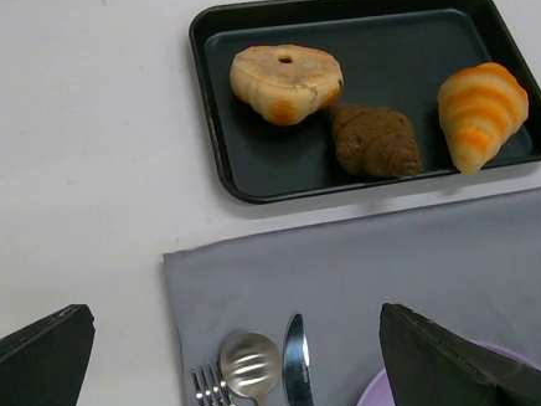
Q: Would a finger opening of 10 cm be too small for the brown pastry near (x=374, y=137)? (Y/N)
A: N
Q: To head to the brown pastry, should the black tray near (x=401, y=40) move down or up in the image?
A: down
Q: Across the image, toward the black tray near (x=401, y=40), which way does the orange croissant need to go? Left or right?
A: left
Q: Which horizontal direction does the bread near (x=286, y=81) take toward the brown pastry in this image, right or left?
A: right
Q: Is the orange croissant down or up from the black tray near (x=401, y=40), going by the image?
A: down
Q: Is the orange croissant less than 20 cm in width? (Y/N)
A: Y
